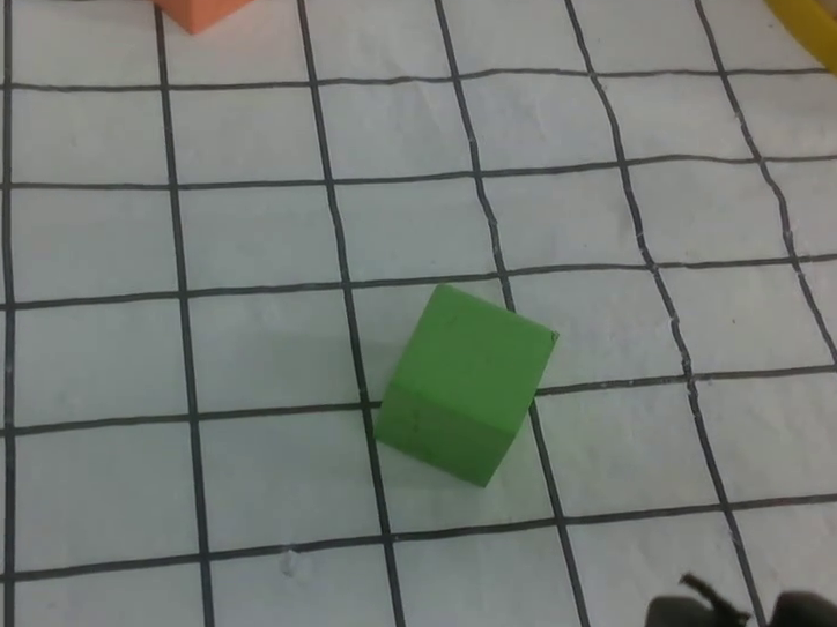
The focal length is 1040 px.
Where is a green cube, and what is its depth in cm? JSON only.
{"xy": [467, 380], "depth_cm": 26.1}
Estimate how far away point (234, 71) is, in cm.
34.8
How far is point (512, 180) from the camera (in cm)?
33.9
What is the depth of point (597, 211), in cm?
33.7
